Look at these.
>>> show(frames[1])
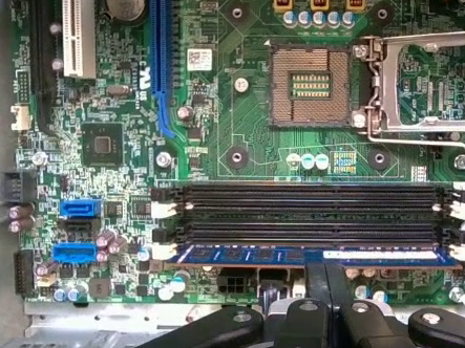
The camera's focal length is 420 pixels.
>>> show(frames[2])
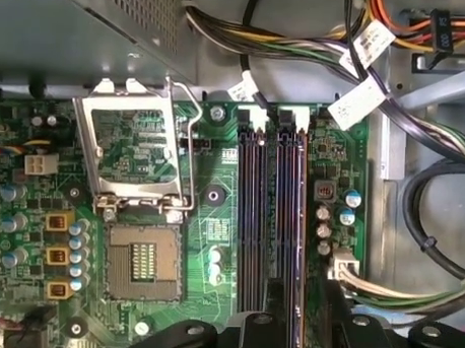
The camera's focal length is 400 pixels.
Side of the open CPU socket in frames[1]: right.
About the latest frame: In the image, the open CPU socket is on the left.
